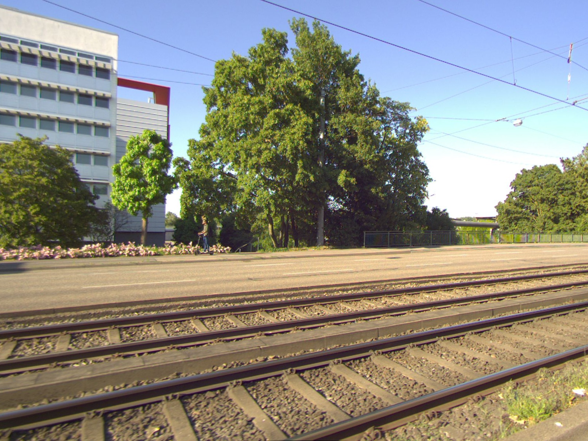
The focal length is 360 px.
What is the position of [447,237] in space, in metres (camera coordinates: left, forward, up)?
(-13.67, 31.76, -1.48)

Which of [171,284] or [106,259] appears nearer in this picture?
[171,284]

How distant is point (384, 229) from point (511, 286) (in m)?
19.6

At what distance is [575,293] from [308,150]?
1638 centimetres

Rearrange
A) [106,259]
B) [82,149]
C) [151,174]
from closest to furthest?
[106,259] < [151,174] < [82,149]

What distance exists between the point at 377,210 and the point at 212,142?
1343 cm

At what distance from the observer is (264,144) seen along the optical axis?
20636mm

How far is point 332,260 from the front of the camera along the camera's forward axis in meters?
16.7

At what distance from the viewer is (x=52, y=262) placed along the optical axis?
1499 cm

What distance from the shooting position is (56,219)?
28.8 meters

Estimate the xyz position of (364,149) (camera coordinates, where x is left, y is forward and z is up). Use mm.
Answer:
(-4693, 23948, 4511)

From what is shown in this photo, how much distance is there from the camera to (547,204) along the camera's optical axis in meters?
51.2

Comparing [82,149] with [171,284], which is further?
[82,149]

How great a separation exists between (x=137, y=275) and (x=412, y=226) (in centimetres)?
2699

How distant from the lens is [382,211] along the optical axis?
2815cm

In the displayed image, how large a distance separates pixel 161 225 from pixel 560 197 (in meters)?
61.6

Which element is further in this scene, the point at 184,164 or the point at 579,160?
the point at 579,160

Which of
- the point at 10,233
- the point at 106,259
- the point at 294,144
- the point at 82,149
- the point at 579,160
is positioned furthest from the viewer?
the point at 579,160

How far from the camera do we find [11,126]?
135 ft

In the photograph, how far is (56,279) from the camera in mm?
10554

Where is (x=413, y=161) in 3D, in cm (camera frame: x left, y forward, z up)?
(-1136, 3384, 531)

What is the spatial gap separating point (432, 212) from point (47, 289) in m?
32.4

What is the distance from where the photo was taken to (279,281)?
34.0 feet
